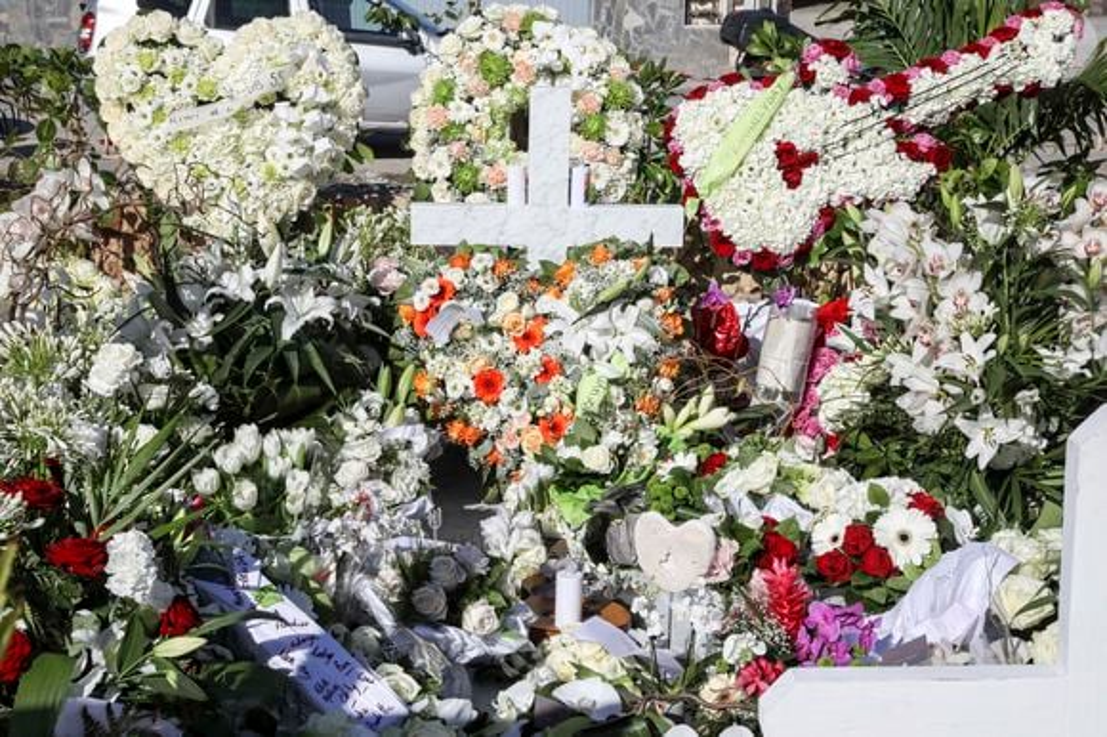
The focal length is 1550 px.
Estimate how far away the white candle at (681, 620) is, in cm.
317.6
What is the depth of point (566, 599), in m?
3.316
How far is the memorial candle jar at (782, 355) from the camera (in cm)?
436.7
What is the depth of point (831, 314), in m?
4.480
